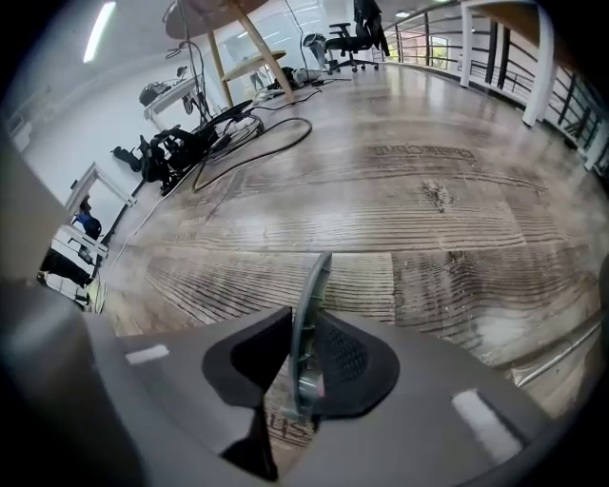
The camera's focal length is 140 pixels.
Q1. How far is pixel (433, 191) from where the picture was taken?
[1] 165.4 cm
[2] 266.7 cm
[3] 63.6 cm
[4] 102.6 cm
A1. [3]

Q2. Determine the distance from pixel (433, 191) to pixel (391, 317).
[1] 106.1 cm
[2] 50.2 cm
[3] 72.9 cm
[4] 154.2 cm
A2. [3]

Q3. What's the depth of pixel (391, 317) in this frame?
[1] 46.2 cm
[2] 114.8 cm
[3] 72.8 cm
A3. [1]

